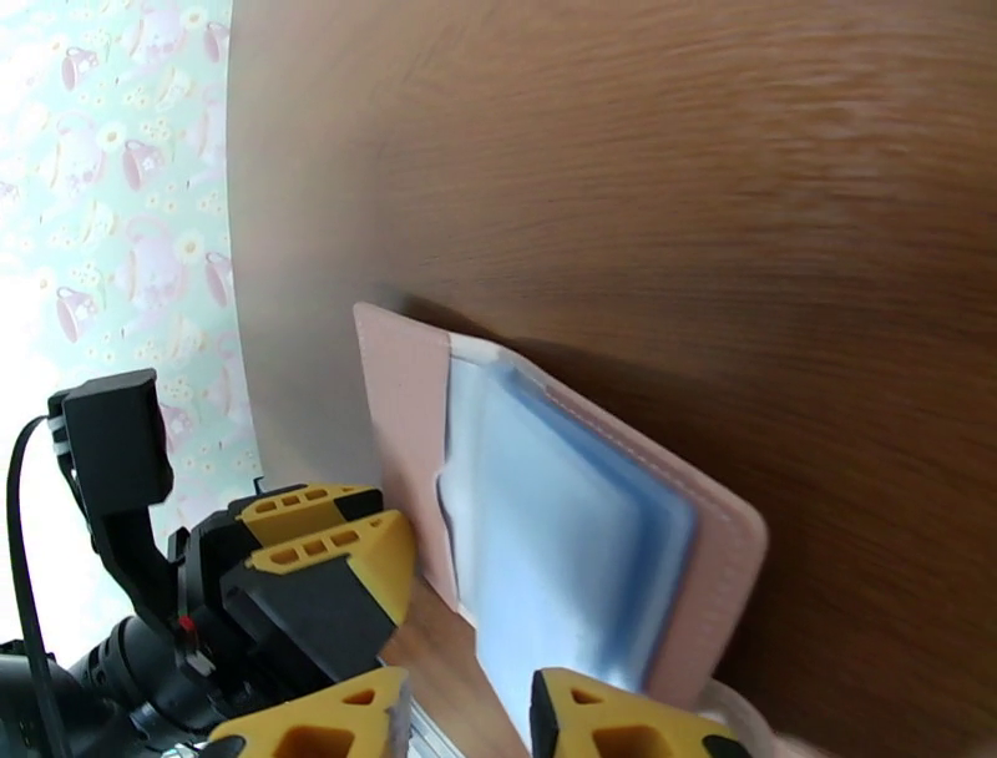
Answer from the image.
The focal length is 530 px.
the pink card holder located at 406,353 left-right relation to gripper = left
EE-frame vertical error the pink card holder located at 406,353 = up by 1 inch
tool tip to the pink card holder located at 406,353 along axis = 4 inches
